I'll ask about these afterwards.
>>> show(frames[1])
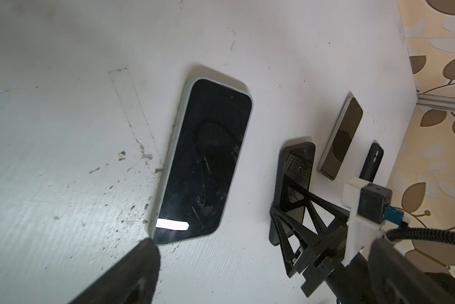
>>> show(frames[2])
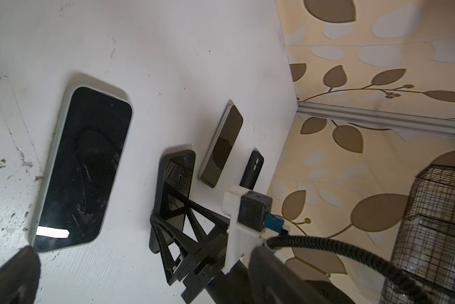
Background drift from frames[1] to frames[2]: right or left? Left
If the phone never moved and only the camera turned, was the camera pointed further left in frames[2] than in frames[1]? No
